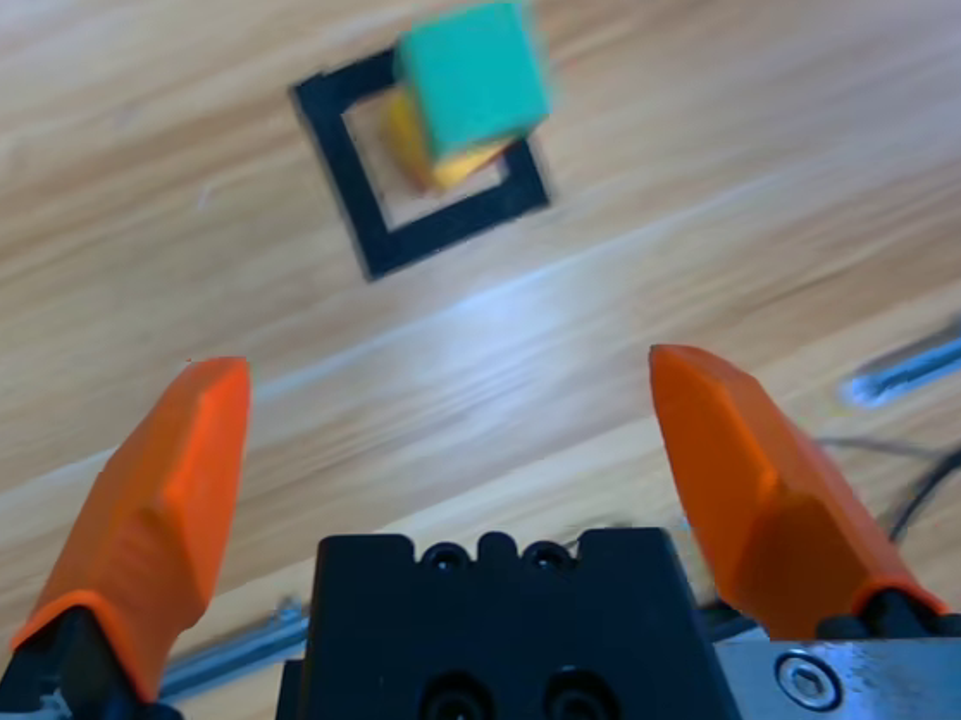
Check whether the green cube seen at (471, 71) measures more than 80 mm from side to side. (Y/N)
N
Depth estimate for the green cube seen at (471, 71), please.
21.7 cm
